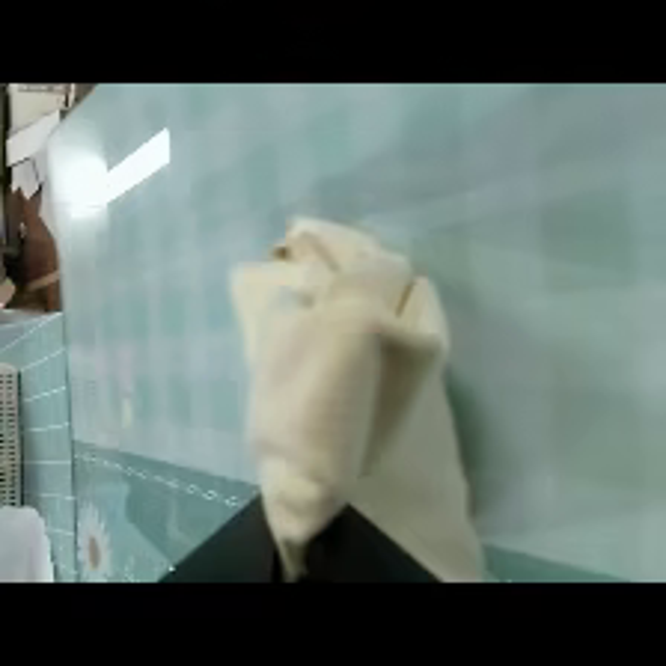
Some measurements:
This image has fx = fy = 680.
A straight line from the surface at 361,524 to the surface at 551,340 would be 6.1 in long.
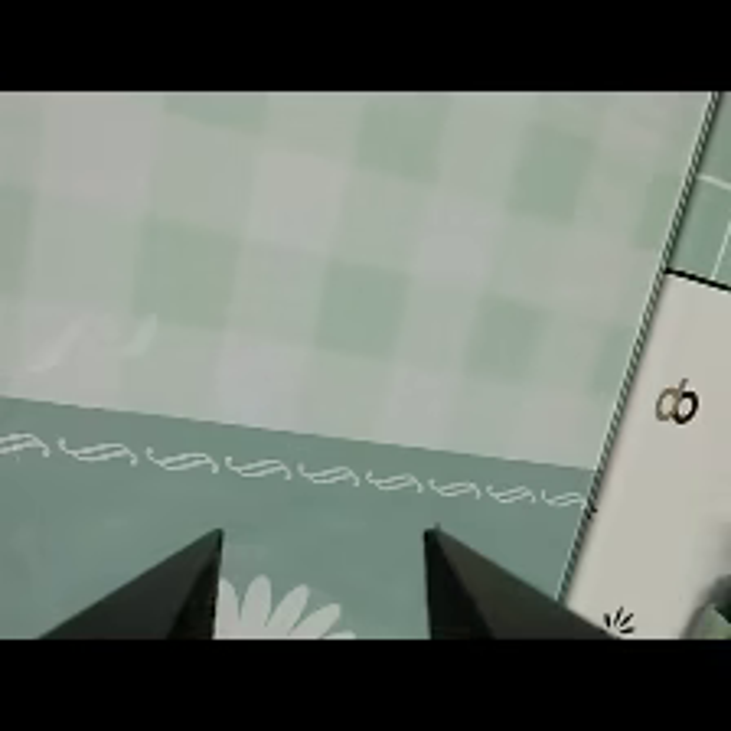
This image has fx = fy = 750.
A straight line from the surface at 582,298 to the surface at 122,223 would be 9.7 in long.
